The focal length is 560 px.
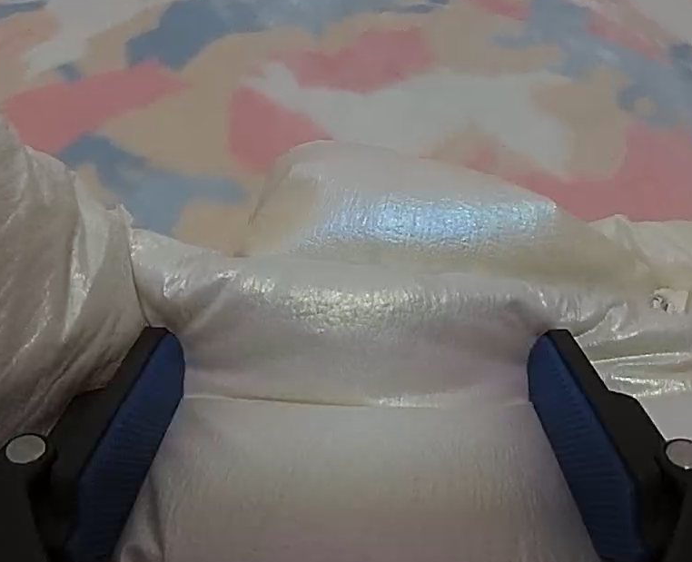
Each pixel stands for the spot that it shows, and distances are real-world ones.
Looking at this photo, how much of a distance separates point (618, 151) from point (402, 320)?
0.529 feet

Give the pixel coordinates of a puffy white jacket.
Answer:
[353,488]

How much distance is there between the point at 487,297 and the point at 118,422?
7.7cm

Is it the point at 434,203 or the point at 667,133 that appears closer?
the point at 434,203

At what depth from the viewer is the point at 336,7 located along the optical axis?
0.288 m

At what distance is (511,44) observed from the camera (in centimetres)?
27.2

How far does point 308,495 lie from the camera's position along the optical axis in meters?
0.103

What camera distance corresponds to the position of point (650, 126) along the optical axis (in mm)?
231

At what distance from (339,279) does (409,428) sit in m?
0.035

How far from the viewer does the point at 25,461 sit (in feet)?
0.231

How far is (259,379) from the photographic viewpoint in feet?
0.392

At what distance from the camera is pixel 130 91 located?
0.236 m

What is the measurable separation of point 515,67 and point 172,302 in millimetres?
216

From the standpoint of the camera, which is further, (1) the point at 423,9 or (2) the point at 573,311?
(1) the point at 423,9

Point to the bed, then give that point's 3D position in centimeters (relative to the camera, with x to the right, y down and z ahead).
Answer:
(400, 16), at (3.0, -14.6, 28.5)

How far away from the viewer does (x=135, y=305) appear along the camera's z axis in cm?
11.6

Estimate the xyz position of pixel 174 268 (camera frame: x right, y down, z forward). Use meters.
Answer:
(-0.037, -0.002, 0.118)

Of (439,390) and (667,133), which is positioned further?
(667,133)

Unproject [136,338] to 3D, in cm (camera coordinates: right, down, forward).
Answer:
(-4.5, 1.3, 11.4)
